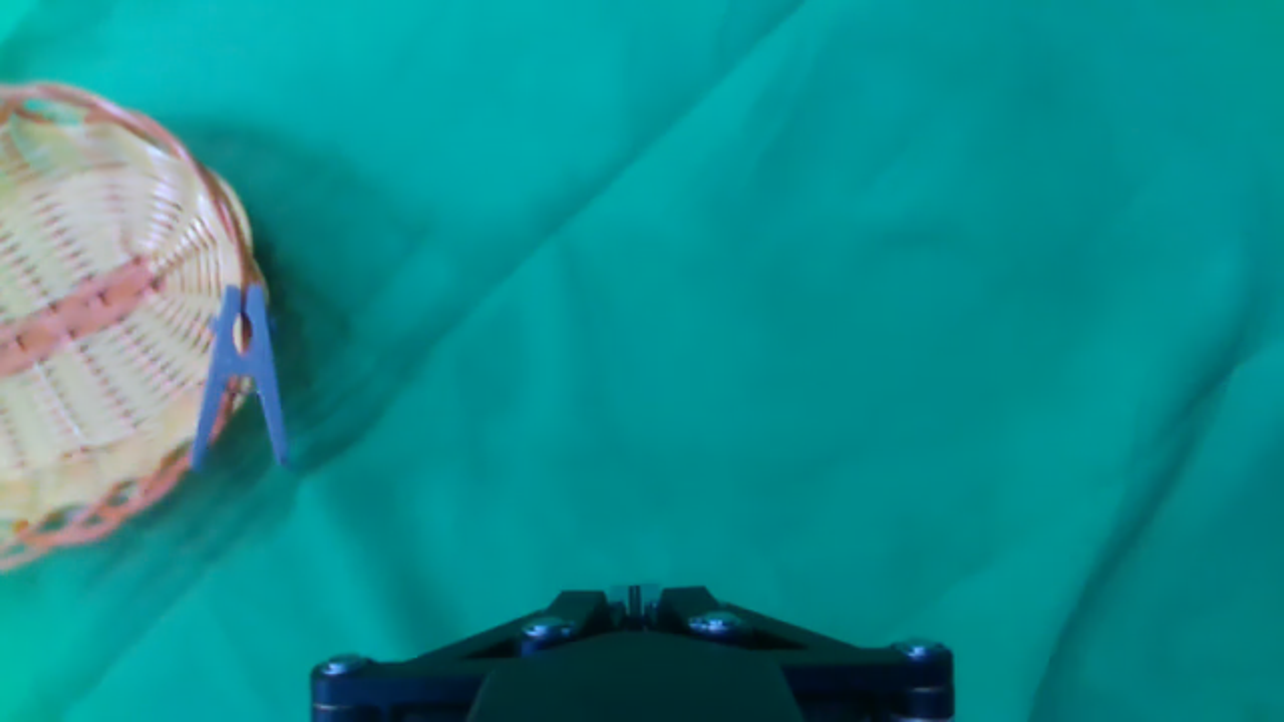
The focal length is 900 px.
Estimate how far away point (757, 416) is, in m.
0.311
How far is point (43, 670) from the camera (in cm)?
36.7
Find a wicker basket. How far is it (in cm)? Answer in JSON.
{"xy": [123, 219], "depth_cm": 31.7}
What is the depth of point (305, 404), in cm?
33.1
